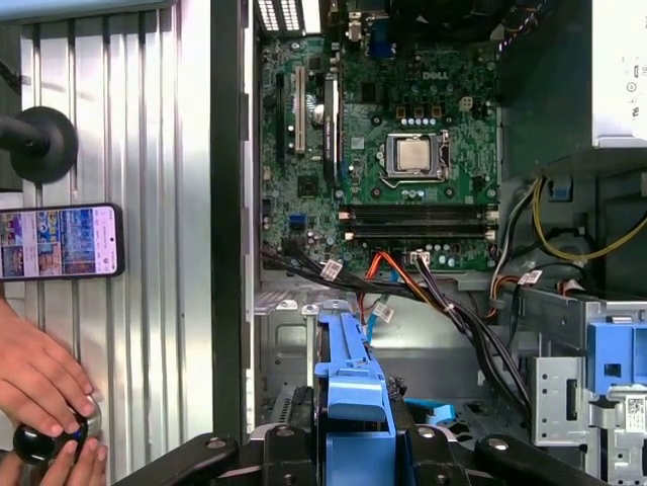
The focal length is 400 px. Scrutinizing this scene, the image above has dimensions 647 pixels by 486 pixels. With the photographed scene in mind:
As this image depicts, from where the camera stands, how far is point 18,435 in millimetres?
396

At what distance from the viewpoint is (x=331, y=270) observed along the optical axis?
34.6 cm

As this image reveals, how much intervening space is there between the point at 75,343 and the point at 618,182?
59.6 centimetres

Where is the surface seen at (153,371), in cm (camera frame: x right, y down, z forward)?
(-18.9, 13.6, 43.9)

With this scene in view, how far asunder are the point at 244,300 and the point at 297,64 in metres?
0.272

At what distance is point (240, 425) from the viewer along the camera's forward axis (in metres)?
0.262

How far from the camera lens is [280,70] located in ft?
1.365

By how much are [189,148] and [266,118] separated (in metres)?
0.092

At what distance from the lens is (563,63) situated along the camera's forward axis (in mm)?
304

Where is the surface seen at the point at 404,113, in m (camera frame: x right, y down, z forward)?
(0.083, -0.136, 0.406)

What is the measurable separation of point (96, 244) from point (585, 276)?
1.597 feet

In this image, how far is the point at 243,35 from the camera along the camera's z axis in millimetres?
263

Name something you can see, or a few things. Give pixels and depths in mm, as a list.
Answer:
- phone [61,241]: 429 mm

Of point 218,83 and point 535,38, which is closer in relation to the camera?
point 218,83

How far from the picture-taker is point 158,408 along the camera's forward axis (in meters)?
0.440

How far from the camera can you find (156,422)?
0.441 meters

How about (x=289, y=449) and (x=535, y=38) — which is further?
(x=535, y=38)
